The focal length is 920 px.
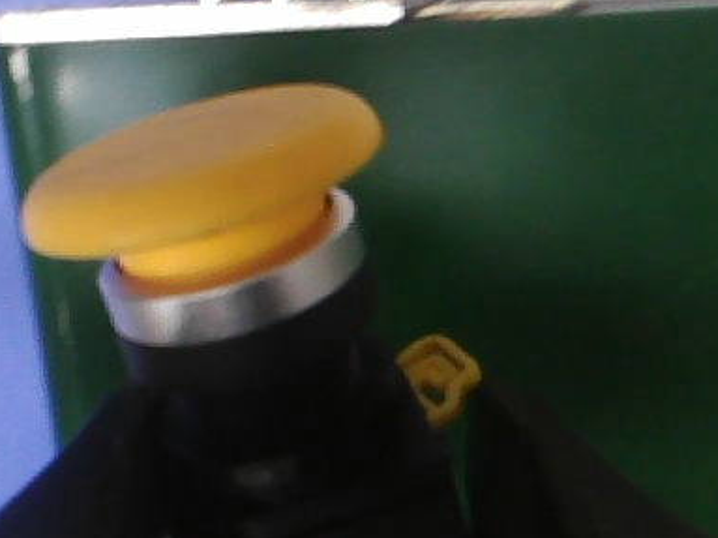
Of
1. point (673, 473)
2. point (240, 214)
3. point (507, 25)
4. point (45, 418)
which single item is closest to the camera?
point (240, 214)

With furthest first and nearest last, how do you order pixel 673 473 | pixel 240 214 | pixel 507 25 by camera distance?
pixel 673 473 → pixel 507 25 → pixel 240 214

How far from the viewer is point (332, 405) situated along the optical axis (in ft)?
0.350

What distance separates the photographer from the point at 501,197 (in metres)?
0.176

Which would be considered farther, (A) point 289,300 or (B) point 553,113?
(B) point 553,113

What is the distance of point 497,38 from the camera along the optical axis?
167 millimetres

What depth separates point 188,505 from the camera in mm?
110

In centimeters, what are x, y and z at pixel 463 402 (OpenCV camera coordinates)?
(1.5, 1.9, 13.6)

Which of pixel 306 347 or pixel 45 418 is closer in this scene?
pixel 306 347

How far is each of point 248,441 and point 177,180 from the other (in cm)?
3.1

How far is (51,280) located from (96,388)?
25 mm

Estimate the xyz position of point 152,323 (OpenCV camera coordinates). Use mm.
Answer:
(-23, 6, 100)

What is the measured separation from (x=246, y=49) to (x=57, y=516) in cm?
10.2

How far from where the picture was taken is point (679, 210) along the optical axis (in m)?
0.177

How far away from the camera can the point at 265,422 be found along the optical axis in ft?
0.344

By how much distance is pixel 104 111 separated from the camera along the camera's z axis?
0.548 feet

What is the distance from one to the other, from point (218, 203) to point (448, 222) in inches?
3.45

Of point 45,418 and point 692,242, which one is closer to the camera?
point 692,242

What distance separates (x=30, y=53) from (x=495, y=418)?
10.9cm

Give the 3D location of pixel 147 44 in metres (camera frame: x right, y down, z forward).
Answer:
(-0.039, -0.041, 0.165)

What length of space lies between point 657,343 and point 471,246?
0.138ft

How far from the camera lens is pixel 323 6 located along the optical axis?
0.168 meters

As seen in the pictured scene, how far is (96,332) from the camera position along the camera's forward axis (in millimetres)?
184
